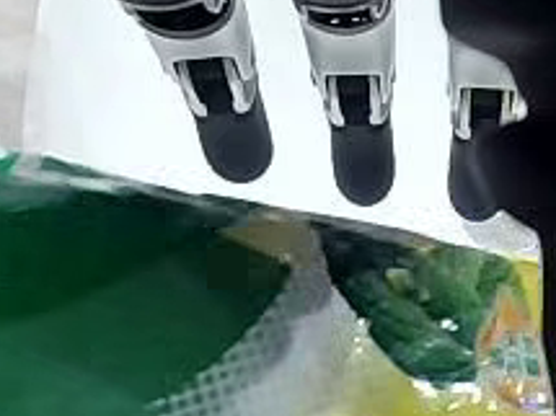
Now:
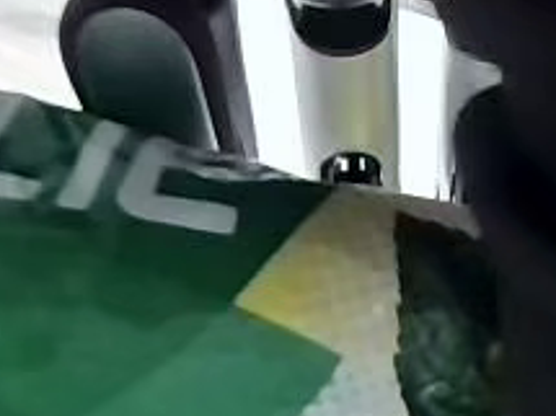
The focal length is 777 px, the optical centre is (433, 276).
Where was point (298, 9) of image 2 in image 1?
on the gripper
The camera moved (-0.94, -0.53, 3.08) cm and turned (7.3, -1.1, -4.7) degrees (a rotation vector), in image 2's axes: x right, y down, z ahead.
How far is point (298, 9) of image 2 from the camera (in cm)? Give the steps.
In image 1: it moves with the camera, so can't triangulate
Estimated depth ≈ 12.1 cm
